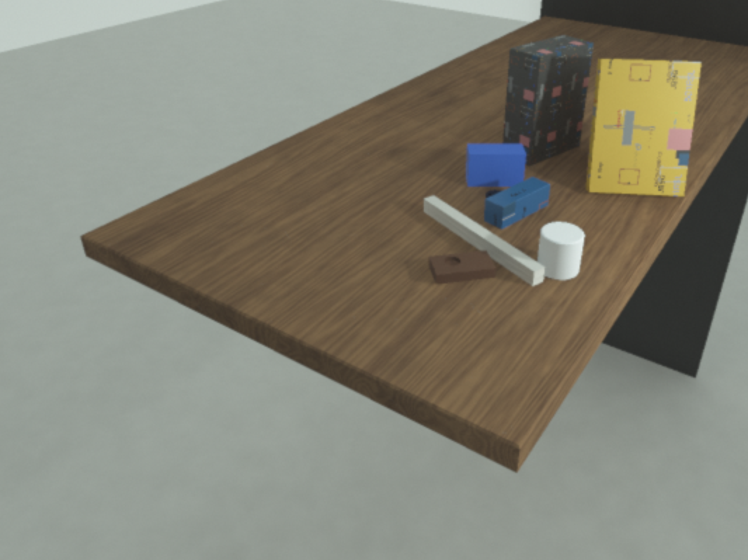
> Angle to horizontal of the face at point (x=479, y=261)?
1 degree.
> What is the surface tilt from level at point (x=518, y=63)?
90 degrees.
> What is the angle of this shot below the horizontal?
35 degrees.
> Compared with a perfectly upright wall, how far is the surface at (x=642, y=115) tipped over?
16 degrees.
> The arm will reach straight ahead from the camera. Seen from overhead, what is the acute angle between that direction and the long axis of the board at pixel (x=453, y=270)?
82 degrees.
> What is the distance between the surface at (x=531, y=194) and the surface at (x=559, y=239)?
5.0 in.
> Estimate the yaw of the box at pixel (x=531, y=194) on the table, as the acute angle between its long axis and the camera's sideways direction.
40 degrees.
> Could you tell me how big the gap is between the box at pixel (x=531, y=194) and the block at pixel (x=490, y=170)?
1.2 in.
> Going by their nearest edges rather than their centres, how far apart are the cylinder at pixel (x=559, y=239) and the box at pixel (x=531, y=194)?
2.8 in.
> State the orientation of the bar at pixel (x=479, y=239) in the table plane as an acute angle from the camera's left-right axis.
58 degrees.
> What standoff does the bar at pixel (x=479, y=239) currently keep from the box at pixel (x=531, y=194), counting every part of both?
1.2 in.
